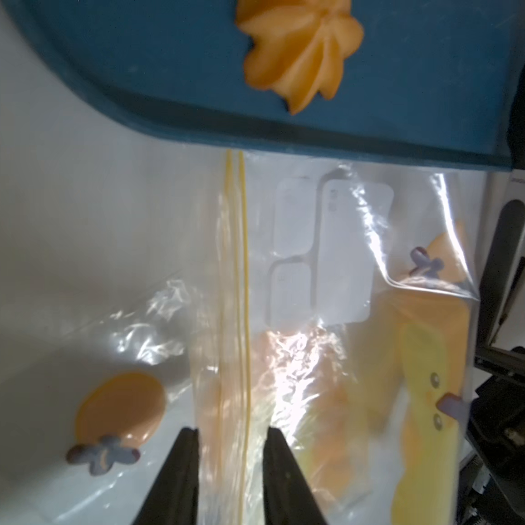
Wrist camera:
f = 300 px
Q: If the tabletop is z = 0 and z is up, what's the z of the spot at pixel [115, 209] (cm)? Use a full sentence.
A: Relative to the tabletop, the height of the spot at pixel [115, 209] is 0.0 cm.
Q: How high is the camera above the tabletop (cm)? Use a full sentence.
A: The camera is 8.4 cm above the tabletop.
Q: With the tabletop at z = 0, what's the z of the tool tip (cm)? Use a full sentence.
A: The tool tip's height over the tabletop is 2.2 cm.
